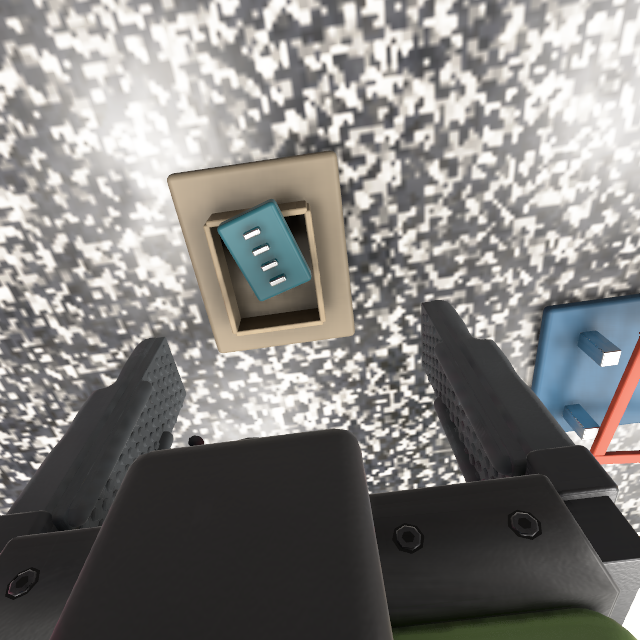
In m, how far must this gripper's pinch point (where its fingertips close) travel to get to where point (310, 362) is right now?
0.093

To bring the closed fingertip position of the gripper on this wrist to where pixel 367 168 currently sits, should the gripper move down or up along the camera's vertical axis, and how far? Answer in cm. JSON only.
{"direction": "up", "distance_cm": 8.5}

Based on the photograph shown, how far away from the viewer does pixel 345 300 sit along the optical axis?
0.726 feet

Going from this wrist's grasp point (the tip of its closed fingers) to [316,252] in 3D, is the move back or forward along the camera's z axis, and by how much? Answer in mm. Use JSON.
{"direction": "forward", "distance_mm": 35}

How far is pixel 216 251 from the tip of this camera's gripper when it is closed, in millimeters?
67

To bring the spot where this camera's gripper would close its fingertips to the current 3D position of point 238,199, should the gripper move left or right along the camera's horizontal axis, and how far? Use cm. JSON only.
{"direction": "left", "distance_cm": 3.0}

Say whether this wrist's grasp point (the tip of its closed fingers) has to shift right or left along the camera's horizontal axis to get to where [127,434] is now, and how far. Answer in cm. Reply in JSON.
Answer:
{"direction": "left", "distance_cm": 4.4}

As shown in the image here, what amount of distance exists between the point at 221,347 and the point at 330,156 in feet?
0.388

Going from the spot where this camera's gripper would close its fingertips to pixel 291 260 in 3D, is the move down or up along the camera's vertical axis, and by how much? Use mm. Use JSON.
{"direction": "up", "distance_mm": 38}

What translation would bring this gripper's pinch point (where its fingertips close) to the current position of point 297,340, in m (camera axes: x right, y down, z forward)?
(-0.004, 0.000, 0.075)

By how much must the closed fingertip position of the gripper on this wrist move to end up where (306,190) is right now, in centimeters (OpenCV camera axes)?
(0.2, -7.3, 3.5)

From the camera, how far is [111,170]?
0.192m

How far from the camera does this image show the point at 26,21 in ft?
0.536

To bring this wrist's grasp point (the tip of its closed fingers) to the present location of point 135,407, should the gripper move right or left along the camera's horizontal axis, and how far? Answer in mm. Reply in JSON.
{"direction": "left", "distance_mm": 45}

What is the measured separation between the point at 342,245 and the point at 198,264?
7.4 cm

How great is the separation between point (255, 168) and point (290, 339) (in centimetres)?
9.3

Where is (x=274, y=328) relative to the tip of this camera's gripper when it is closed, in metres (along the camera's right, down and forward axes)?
(-0.015, -0.007, 0.053)

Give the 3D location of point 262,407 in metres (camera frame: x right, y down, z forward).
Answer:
(-0.037, 0.057, 0.265)

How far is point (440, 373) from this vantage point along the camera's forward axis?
0.437 ft

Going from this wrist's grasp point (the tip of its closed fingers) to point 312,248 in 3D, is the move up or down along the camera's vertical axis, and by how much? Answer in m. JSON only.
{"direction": "up", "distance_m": 0.045}
